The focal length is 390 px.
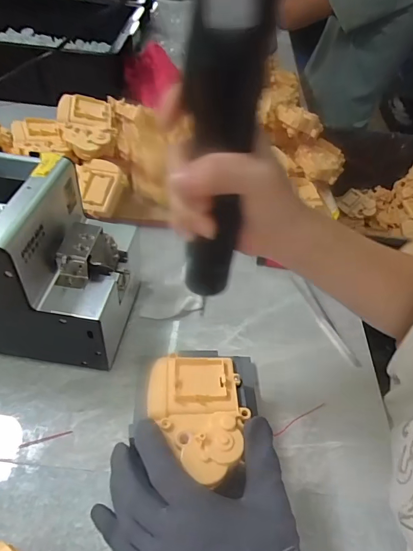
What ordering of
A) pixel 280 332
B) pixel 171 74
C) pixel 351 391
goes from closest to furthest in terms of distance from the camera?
pixel 351 391, pixel 280 332, pixel 171 74

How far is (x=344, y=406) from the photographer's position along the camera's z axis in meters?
0.361

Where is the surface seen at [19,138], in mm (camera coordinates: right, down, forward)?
(-246, -180, 514)

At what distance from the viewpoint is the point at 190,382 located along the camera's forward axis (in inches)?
11.77

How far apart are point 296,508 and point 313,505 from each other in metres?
0.013

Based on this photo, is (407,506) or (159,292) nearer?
(407,506)

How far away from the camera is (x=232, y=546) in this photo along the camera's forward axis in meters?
0.223

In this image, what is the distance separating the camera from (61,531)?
0.273 m

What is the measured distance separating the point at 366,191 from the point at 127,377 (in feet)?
2.829

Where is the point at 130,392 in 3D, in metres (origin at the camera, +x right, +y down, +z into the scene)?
(-0.069, 0.107, 0.350)

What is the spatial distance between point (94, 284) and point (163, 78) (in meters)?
0.650

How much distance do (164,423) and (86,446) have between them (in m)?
0.085

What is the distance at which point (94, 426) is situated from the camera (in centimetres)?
32.8

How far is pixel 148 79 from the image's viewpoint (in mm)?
812

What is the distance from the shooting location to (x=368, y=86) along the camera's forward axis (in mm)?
1007

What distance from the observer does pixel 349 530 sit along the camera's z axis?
0.288 metres

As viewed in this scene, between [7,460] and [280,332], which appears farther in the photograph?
[280,332]

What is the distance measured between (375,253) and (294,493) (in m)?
0.199

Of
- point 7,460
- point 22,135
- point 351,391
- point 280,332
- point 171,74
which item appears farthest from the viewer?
point 171,74

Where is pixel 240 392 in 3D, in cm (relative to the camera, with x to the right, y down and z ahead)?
(2.7, 9.3, 30.6)

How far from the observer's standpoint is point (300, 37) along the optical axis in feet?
3.788

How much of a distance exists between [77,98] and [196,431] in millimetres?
472

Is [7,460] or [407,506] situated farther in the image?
[7,460]
